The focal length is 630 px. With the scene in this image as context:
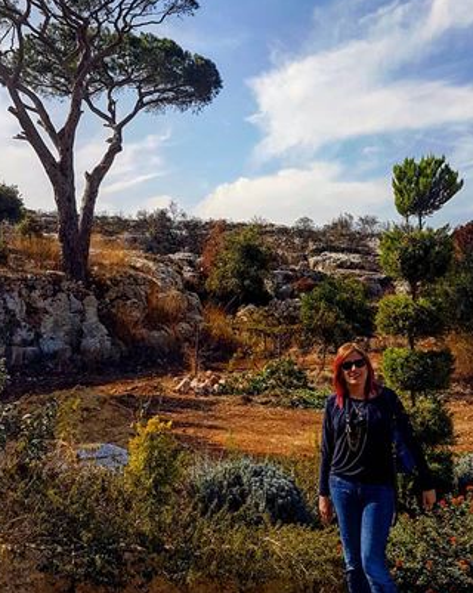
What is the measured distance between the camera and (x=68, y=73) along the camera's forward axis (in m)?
18.3

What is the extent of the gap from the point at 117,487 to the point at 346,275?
1708 cm

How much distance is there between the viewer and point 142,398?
10.2 meters

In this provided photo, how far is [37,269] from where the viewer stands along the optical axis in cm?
1585

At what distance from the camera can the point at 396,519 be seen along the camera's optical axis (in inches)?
170

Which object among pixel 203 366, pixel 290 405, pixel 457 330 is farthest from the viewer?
pixel 203 366

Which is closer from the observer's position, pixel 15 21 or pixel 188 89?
pixel 15 21

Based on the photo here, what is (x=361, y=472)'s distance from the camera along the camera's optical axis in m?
3.39

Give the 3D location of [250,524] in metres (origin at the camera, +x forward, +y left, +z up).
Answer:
(4.19, -0.09, -1.46)

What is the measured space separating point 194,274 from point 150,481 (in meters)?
16.2

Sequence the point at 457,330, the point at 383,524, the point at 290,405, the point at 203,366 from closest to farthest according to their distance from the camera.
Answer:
the point at 383,524 < the point at 290,405 < the point at 457,330 < the point at 203,366

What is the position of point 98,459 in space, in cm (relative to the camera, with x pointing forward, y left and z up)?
(545, 118, -138)

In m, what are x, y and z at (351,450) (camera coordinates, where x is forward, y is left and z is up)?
(3.45, -0.61, -0.81)

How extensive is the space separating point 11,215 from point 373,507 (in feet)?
64.1

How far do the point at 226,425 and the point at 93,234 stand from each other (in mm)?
18181

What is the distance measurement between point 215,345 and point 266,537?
11.8m

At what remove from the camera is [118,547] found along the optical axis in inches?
139

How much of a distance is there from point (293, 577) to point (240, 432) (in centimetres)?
448

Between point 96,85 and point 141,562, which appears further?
point 96,85

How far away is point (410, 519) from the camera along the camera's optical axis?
425 cm

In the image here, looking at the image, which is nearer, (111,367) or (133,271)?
(111,367)

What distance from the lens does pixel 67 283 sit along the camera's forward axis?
15.2 m

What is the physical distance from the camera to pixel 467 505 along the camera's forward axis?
13.6 ft
